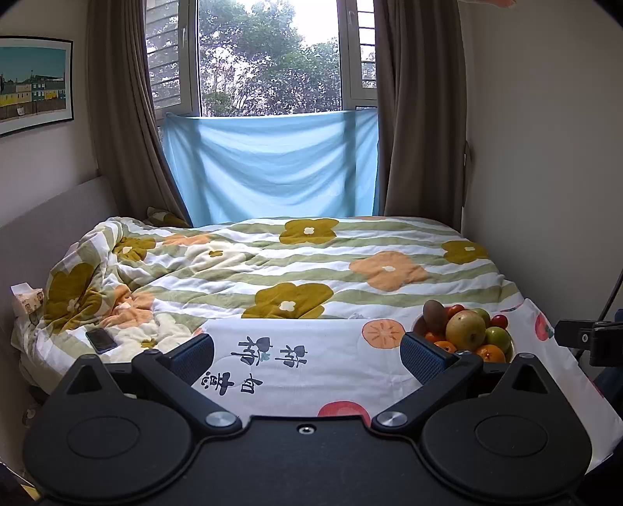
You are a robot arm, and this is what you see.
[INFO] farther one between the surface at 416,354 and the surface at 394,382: the surface at 394,382
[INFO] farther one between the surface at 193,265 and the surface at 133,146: the surface at 133,146
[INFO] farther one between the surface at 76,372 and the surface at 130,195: the surface at 130,195
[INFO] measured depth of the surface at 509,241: 110.5 cm
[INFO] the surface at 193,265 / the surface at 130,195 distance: 90.8 cm
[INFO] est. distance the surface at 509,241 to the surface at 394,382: 110.5 cm
